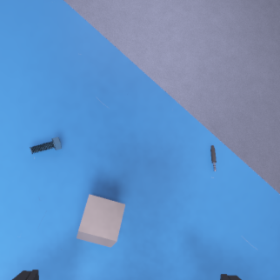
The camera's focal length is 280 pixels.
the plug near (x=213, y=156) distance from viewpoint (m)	0.406
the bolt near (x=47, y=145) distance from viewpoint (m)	0.345
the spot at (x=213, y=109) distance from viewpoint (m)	1.543
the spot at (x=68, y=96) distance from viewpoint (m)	0.402
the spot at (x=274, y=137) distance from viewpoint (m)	1.552
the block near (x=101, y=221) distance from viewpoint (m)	0.285
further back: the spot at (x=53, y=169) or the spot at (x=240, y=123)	spot at (x=240, y=123)
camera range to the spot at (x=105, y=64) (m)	0.450
